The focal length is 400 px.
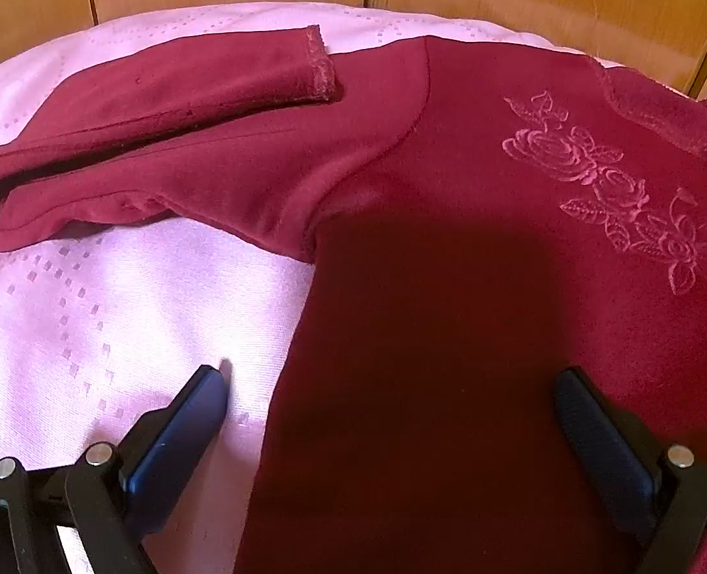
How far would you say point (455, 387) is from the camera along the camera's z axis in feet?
0.329

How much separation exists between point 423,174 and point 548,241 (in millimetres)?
52

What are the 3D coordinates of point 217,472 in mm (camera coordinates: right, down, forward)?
(-36, 49, 92)

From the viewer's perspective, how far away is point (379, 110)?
0.161 metres

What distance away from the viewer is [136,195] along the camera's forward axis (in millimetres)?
124

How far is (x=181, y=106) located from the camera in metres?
0.144

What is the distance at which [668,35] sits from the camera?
264 millimetres

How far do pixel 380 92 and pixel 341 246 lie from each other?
9.5 cm

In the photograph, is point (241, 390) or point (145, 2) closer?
point (241, 390)

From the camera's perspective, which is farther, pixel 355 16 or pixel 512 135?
pixel 355 16

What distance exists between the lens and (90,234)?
0.131m

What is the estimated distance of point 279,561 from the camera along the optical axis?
7.3 centimetres

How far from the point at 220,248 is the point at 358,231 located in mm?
46

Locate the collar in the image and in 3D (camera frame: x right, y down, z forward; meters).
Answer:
[674,121], at (0.214, -0.108, 0.185)

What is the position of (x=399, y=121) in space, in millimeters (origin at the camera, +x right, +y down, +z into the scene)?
(19, -70, 158)

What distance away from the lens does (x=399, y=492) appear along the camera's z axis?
0.085 metres

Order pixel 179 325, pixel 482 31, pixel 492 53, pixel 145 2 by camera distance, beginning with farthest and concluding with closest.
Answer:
pixel 145 2 > pixel 482 31 > pixel 492 53 > pixel 179 325

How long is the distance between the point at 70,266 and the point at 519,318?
0.513 ft
